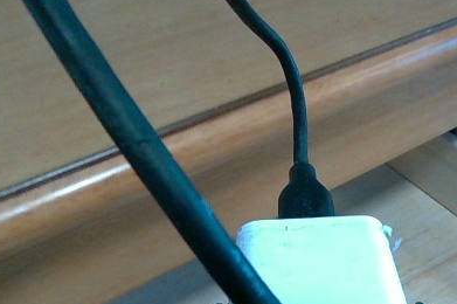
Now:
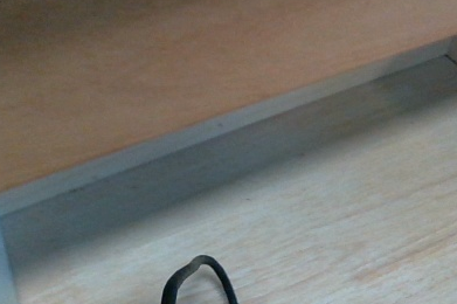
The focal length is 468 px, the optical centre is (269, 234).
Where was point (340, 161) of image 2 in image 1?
hidden
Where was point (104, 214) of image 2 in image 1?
[147, 302]
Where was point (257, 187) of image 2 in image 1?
hidden
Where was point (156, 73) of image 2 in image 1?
hidden
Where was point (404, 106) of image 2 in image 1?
[352, 201]
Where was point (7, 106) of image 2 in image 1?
[127, 255]
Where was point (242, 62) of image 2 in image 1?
[240, 214]
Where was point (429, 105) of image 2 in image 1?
[370, 198]
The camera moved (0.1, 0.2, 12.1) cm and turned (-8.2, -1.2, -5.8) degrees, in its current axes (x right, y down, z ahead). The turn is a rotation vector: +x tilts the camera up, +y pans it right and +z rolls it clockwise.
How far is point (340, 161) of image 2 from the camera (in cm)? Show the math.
In image 1: hidden, so can't triangulate
Estimated depth ≈ 31.0 cm
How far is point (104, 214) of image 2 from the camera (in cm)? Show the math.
In image 1: (147, 302)
Lens distortion: small
Without the rotation = (147, 302) rotated by (8.2, 1.2, 5.8) degrees = (156, 223)
Shift in x = 156 − 104 = 52 px
Pixels from centre = 156 − 269 = -113 px
Depth = (focal length × move right − pixels from centre × move ahead) ÷ shift = (468 × 0.1 − (-113) × 12.1) ÷ 52 = (46.8 − (-1367.3)) ÷ 52 = 1414.1 ÷ 52 = 27.2 cm
